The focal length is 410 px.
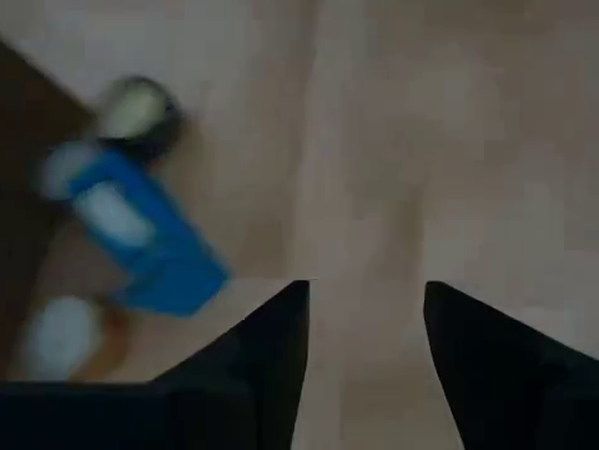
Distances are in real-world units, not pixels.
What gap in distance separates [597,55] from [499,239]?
14.9 cm

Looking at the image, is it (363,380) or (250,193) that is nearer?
(363,380)

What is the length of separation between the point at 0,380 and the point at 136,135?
19.9 centimetres

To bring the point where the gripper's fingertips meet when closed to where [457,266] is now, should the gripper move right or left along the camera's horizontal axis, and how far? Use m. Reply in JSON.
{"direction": "right", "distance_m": 0.081}

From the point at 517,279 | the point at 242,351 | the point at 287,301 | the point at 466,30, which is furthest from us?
the point at 466,30

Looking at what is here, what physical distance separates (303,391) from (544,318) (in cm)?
14.9

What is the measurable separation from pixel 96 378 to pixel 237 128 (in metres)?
0.208

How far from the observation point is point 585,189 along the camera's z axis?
0.237 metres

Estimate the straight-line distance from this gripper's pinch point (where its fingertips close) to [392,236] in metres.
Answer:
0.163

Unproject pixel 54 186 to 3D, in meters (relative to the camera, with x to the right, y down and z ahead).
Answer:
(-0.193, -0.030, 0.331)

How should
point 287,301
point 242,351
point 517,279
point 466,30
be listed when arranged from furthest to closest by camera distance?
1. point 466,30
2. point 517,279
3. point 287,301
4. point 242,351

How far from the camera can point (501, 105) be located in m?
0.271

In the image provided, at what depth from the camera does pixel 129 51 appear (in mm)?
407

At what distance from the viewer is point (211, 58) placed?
1.216ft

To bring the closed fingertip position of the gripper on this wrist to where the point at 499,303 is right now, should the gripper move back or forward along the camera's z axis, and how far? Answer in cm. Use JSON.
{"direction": "forward", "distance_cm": 12.3}

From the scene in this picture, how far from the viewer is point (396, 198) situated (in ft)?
0.894

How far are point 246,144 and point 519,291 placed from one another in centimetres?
22.3

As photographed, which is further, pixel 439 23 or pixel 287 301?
pixel 439 23

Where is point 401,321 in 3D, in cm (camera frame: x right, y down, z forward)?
(6.3, 6.0, 24.5)

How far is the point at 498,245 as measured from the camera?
24.2 cm

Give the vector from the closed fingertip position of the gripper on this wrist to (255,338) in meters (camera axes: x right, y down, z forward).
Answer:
(-0.026, 0.000, -0.037)

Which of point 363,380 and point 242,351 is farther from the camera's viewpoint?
point 363,380

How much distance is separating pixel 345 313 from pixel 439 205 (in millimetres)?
94

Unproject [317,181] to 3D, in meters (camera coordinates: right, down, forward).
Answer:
(0.014, -0.031, 0.296)

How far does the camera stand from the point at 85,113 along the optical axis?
0.372 metres

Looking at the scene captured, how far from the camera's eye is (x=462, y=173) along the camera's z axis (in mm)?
264

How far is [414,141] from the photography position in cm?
28.2
